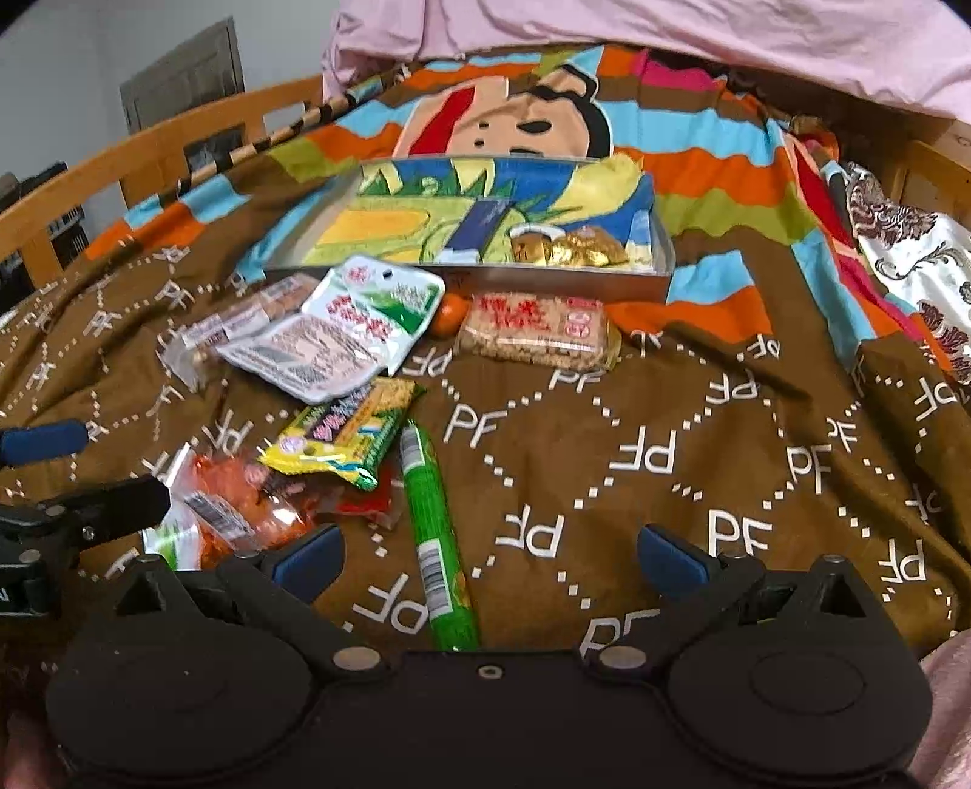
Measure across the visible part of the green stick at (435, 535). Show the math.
True size ≈ 1.8 cm
Edges: (414, 541), (452, 532)
Size in the image = sqrt((452 - 414)^2 + (541 - 532)^2) = 39 px
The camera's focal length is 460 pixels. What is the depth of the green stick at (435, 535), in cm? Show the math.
Depth = focal length * true size / size in the image = 460 * 1.8 / 39 = 21.2 cm
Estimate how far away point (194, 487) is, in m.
0.193
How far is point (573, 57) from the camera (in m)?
0.529
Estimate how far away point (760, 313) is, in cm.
27.4
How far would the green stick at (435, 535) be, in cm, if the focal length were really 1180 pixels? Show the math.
Depth = focal length * true size / size in the image = 1180 * 1.8 / 39 = 54.5 cm
